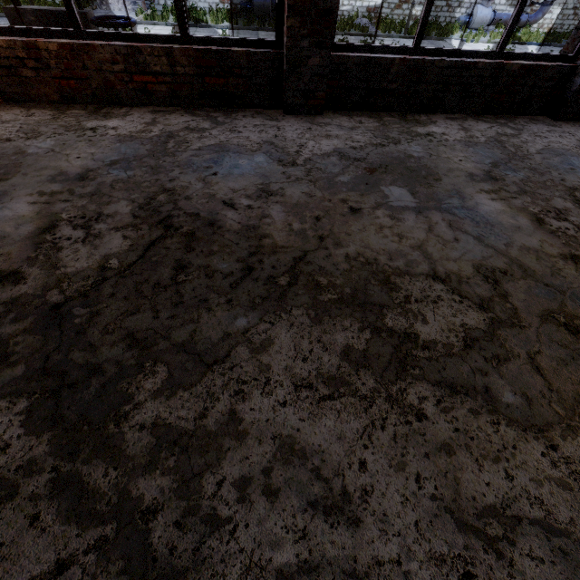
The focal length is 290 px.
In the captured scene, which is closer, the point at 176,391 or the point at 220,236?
the point at 176,391

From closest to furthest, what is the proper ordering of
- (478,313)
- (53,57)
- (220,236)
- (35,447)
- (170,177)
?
(35,447), (478,313), (220,236), (170,177), (53,57)

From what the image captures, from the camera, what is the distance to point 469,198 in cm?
308

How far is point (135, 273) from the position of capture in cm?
214

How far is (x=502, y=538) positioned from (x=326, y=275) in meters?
1.66

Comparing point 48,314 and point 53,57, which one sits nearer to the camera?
point 48,314

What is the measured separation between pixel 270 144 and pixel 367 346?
294 cm

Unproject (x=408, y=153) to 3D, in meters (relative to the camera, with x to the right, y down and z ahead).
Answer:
(1.51, -1.74, 3.70)

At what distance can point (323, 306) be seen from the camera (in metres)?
2.03

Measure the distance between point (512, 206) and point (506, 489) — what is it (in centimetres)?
278

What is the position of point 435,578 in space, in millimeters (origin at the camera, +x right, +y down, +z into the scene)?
(587, 1165, 1171)

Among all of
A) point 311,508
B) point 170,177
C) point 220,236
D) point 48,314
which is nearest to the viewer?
point 311,508

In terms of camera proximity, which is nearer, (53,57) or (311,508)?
(311,508)

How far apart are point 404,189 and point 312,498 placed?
294 centimetres

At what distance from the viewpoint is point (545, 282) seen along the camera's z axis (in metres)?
2.31

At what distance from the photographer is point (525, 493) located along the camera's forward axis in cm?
138

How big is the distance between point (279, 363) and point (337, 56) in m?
4.40

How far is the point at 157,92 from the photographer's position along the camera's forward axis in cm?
414

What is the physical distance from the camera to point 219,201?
279 centimetres

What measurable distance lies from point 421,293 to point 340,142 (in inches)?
101

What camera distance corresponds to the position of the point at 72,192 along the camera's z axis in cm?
275

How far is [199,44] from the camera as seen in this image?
12.7 ft

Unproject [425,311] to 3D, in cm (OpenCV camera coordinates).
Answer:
(96, 15, 206)
